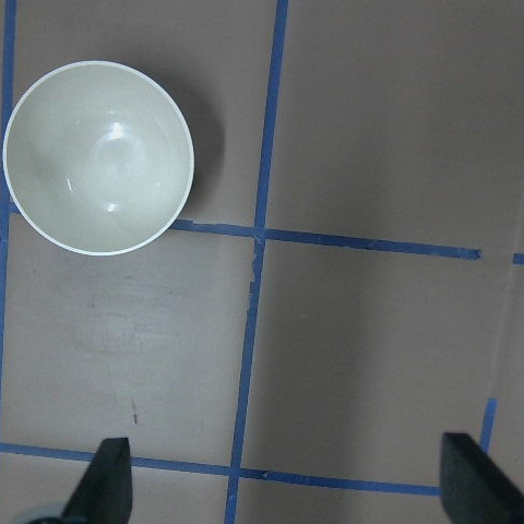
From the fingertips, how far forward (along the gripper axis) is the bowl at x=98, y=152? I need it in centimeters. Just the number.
31
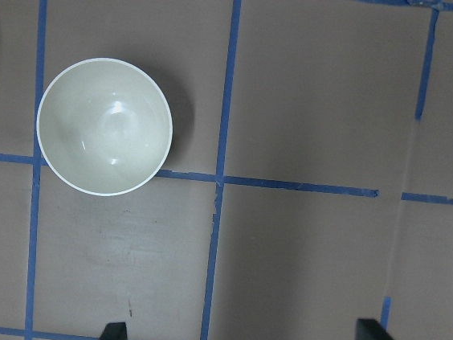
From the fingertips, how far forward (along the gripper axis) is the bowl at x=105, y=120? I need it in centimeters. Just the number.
33
